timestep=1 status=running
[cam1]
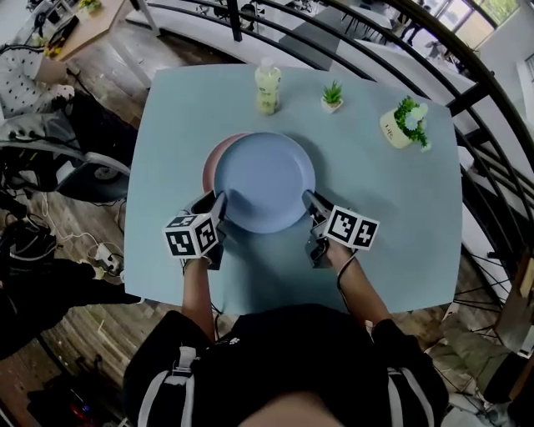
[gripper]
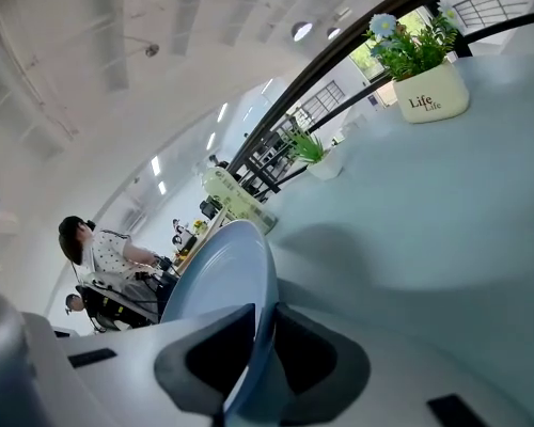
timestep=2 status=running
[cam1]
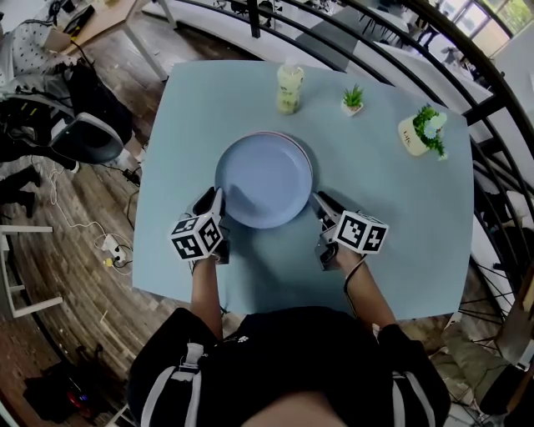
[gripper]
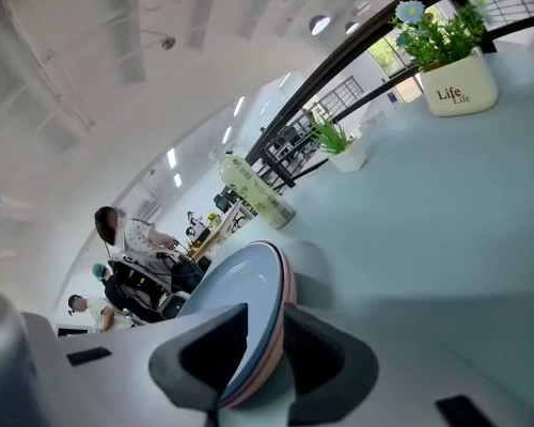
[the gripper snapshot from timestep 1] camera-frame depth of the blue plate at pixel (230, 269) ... 18.7 centimetres
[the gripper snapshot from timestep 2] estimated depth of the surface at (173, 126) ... 226.8 centimetres
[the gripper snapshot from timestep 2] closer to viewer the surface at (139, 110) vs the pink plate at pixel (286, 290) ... the pink plate at pixel (286, 290)
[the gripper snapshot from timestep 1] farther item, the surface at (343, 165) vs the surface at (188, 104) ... the surface at (188, 104)
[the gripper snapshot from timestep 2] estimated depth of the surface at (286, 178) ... 135.4 centimetres
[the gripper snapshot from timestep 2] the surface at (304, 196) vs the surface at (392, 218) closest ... the surface at (392, 218)
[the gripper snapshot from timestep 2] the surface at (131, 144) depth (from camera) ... 195.8 centimetres
